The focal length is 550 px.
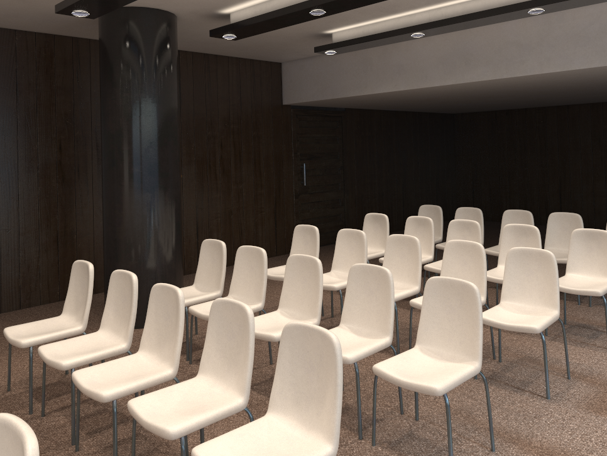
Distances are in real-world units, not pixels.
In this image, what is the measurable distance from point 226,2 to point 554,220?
439cm

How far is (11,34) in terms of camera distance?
19.5ft

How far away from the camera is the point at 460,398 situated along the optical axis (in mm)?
3910

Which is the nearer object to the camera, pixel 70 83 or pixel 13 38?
pixel 13 38

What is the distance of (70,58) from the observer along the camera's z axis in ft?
21.1

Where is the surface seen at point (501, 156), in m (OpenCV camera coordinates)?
(4.34, -1.55, 12.02)

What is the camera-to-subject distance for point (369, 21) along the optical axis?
6040 millimetres

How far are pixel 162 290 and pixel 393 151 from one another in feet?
27.4

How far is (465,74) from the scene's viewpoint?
655 cm

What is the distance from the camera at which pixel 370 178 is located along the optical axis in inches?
419

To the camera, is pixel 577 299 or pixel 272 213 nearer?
pixel 577 299

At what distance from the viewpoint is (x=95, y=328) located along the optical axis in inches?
222

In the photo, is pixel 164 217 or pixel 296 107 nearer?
pixel 164 217

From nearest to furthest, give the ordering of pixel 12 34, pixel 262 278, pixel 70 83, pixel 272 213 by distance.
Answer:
pixel 262 278 → pixel 12 34 → pixel 70 83 → pixel 272 213

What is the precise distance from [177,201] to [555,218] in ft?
14.0

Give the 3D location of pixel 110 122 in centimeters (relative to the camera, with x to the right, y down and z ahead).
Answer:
(-191, -103, 536)

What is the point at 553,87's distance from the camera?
737 cm

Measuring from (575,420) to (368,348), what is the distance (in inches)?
52.4

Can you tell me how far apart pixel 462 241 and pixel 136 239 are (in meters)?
3.06

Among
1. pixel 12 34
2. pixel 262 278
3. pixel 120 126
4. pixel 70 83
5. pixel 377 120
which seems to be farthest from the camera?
pixel 377 120

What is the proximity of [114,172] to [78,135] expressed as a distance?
5.21ft

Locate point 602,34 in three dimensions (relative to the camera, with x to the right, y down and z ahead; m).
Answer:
(3.07, -1.96, 5.42)

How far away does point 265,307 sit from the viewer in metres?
6.20
